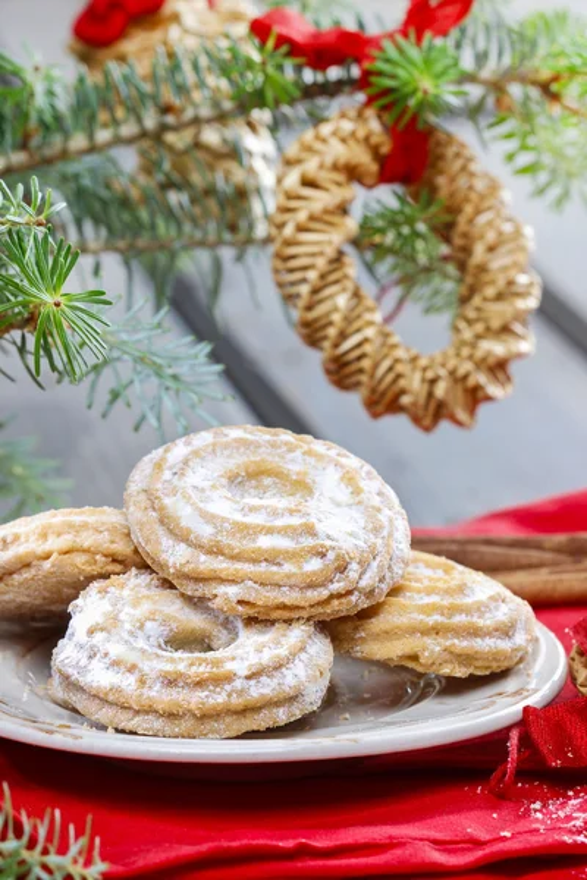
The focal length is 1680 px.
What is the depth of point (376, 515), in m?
0.37
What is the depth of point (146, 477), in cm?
37.1
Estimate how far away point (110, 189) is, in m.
0.50
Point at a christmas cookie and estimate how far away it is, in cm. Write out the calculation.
Position in the image: (269, 524)
Edges: (125, 495), (407, 553)
Span in pixels = √((407 - 125)² + (553 - 495)²) = 288 px
Actual span ≈ 6.2 cm
Depth = focal length · actual span / span in pixels = 1680 · 6.2 / 288 = 36.2 cm
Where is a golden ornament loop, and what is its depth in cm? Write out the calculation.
Position in the image: (360, 314)
Edges: (307, 132), (486, 399)
Span in pixels = √((486 - 307)² + (399 - 132)²) = 321 px
Actual span ≈ 8.9 cm
Depth = focal length · actual span / span in pixels = 1680 · 8.9 / 321 = 46.6 cm
